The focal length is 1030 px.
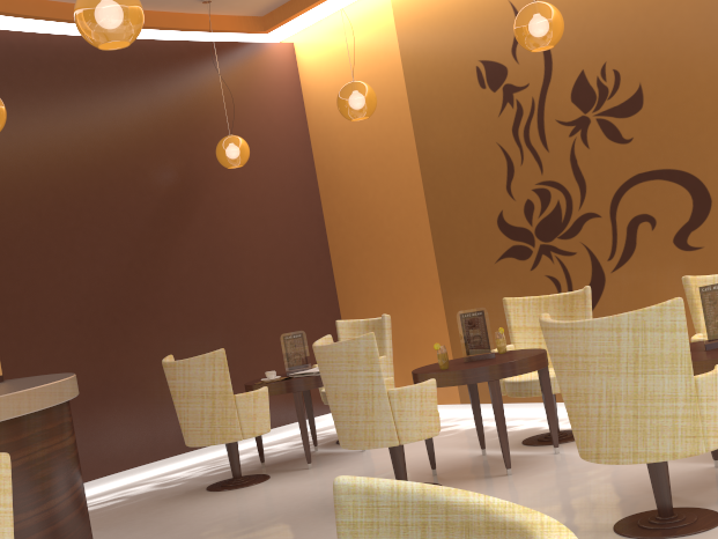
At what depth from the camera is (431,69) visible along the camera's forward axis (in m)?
8.82

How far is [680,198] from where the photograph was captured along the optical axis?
7.09m

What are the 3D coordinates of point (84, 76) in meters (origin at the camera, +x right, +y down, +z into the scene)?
(-2.34, -1.64, 8.74)

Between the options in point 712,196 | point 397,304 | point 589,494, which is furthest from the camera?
point 397,304

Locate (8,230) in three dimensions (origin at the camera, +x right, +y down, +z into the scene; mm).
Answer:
(-2741, -303, 7982)

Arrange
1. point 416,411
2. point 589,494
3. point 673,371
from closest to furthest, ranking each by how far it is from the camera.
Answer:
point 673,371
point 589,494
point 416,411

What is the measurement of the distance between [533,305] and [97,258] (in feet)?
12.0

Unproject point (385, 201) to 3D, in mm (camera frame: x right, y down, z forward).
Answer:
(245, -626, 9515)

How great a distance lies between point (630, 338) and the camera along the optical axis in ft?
13.9

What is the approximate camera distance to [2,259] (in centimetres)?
791

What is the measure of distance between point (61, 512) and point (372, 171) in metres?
5.71

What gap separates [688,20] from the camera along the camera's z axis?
688 cm

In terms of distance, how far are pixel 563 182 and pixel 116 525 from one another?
4105 millimetres

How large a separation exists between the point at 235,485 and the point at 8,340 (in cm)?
211

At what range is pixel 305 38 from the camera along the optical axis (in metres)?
10.1

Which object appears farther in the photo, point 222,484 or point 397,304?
point 397,304

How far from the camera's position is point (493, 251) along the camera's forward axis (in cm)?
853

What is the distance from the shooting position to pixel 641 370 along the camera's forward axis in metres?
4.26

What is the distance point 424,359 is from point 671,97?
3.41 meters

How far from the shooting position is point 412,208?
9238 millimetres

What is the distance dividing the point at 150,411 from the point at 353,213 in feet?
8.93

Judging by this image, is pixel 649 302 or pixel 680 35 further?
pixel 649 302

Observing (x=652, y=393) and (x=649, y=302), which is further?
(x=649, y=302)
